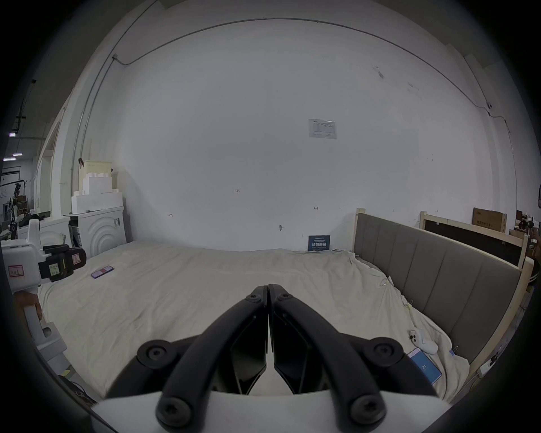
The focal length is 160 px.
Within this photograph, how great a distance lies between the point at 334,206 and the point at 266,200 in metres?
0.539

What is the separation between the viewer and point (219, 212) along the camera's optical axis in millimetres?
1248

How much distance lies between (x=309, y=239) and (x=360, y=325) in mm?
856

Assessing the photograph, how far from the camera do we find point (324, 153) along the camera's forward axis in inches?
45.12

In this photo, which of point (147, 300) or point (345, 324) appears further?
point (147, 300)

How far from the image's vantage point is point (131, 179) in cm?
125.2

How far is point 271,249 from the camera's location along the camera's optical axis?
1.248m

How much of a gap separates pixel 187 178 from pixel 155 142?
567 mm

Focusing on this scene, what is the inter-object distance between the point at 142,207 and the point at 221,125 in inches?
44.17

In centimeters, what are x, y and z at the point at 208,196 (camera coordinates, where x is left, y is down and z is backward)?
(50.6, -17.0, -123.4)

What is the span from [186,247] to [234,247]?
0.419 m

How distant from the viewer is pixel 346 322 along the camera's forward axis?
1.433 feet

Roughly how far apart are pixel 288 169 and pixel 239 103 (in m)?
0.707

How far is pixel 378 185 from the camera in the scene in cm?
115.2

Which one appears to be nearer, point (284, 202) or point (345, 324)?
point (345, 324)

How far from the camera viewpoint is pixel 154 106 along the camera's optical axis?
1.118m

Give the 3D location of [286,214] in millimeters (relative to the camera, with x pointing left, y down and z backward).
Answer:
(-118, -20, -1227)

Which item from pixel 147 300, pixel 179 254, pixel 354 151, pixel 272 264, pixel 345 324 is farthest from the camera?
pixel 354 151

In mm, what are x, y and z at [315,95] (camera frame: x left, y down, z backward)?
(-378, -1033, -1069)

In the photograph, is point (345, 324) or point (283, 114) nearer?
point (345, 324)

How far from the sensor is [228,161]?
3.897 ft

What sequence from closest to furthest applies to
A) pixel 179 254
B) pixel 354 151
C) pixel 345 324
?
pixel 345 324 < pixel 179 254 < pixel 354 151

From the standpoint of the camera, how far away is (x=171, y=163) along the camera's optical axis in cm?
120.8
